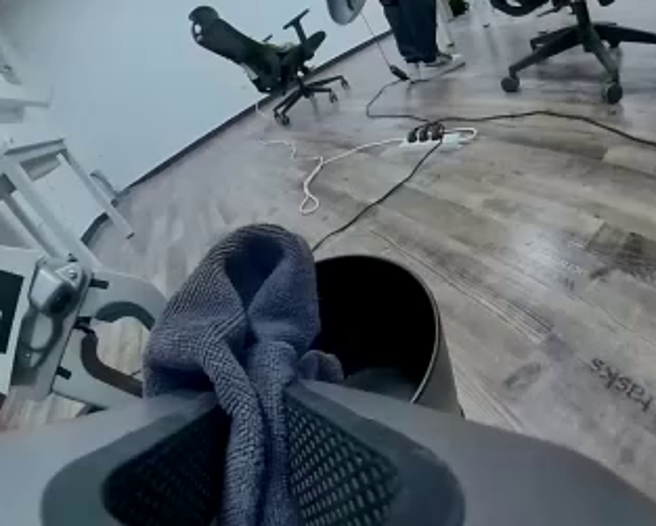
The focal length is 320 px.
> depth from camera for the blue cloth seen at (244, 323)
Around 10.3 cm
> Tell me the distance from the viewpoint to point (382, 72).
Around 215.4 cm
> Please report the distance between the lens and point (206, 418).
Around 8.6 cm
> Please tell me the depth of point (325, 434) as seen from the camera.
Around 8.4 cm
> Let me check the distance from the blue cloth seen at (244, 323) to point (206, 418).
Around 3.2 cm
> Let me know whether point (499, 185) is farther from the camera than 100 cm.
No
